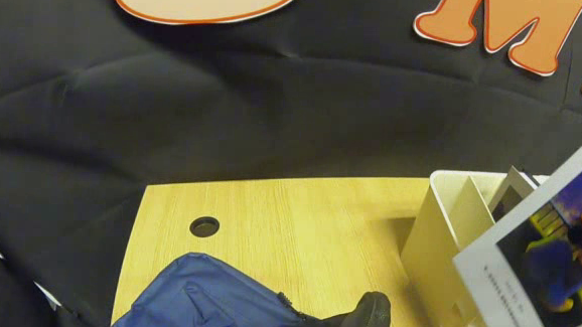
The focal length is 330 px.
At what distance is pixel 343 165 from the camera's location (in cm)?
70.6

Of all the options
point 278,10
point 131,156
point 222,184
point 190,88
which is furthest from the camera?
point 222,184

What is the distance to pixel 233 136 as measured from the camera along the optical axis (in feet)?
1.988

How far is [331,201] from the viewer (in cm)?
66.7

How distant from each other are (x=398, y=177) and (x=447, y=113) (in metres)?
0.232

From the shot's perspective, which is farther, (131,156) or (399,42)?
(131,156)

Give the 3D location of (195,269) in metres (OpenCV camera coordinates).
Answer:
(-0.119, 0.139, 0.361)

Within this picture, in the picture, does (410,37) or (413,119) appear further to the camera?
(413,119)

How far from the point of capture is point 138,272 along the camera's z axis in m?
0.486

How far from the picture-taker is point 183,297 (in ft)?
1.084

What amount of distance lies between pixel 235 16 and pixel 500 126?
60.6 centimetres

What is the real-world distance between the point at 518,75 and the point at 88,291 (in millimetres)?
1182

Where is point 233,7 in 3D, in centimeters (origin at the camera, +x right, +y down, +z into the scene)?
(-8.6, -25.6, 40.5)

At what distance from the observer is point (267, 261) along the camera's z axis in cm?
52.3

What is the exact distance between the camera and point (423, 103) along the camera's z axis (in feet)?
1.892

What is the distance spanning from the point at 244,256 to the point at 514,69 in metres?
0.658

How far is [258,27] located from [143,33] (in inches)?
6.72

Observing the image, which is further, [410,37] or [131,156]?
[131,156]

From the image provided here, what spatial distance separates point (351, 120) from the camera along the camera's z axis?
1.979ft

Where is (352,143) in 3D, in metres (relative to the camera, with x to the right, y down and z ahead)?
(0.125, -0.049, 0.653)

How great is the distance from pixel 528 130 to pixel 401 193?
38.3cm

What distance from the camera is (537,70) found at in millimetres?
507

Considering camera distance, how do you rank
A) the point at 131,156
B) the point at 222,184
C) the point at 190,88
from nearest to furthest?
1. the point at 190,88
2. the point at 131,156
3. the point at 222,184
